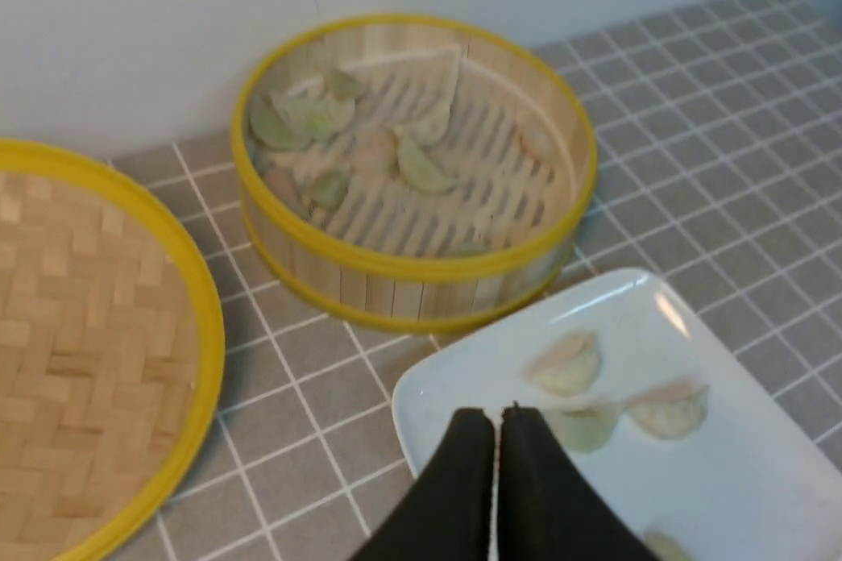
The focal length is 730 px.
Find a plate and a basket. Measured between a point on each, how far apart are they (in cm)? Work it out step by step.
Plate: pixel (736, 489), depth ≈ 45.3 cm
Basket: pixel (364, 255), depth ≈ 44.2 cm
Offset across the image ≈ 27.1 cm
Depth offset = 45.3 − 44.2 = 1.1 cm
Straight-line distance = √(offset across the image² + depth offset²) = √(27.1² + 1.1²) = 27.1 cm
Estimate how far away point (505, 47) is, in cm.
59.1
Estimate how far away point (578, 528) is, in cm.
7.9
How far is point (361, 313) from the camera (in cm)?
48.7
